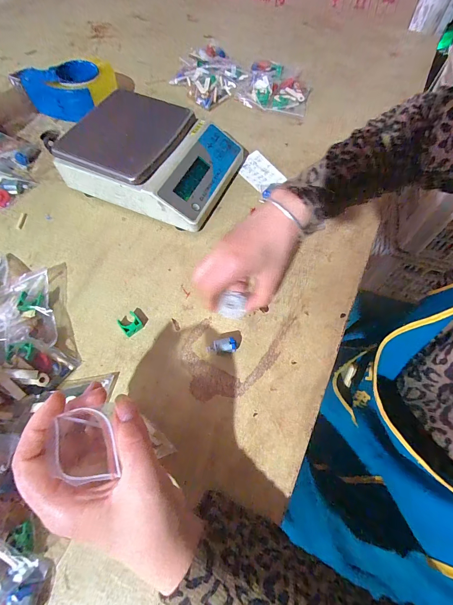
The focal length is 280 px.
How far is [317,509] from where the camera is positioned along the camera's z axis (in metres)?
0.404

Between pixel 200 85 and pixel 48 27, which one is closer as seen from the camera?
pixel 200 85

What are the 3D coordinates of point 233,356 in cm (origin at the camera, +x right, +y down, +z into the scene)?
(0.9, 6.7, 34.3)

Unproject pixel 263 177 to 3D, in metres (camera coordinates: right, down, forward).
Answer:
(0.064, -0.218, 0.485)

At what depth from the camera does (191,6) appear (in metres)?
0.758

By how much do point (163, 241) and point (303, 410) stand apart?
0.982ft

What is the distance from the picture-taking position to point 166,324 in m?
0.359

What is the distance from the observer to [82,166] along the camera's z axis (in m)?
0.402

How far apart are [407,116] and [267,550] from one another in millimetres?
443

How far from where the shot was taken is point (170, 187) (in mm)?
400

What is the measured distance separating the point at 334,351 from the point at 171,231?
11.36 inches

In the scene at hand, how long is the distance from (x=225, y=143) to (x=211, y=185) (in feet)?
0.282

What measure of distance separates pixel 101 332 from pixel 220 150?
0.337m

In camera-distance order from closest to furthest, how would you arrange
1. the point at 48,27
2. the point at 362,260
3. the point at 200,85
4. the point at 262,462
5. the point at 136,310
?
the point at 262,462, the point at 136,310, the point at 362,260, the point at 200,85, the point at 48,27

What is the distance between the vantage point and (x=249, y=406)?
1.033 feet

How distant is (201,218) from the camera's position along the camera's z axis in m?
0.409

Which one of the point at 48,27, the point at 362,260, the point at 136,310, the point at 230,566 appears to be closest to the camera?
the point at 230,566

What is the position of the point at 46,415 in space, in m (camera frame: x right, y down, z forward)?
(-0.128, 0.080, 0.197)

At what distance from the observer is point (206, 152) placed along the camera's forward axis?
44.2cm

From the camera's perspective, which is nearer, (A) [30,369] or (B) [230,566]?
(B) [230,566]

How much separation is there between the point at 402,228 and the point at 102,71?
0.688 meters

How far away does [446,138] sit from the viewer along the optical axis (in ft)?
0.911

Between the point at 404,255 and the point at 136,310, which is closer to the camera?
the point at 136,310
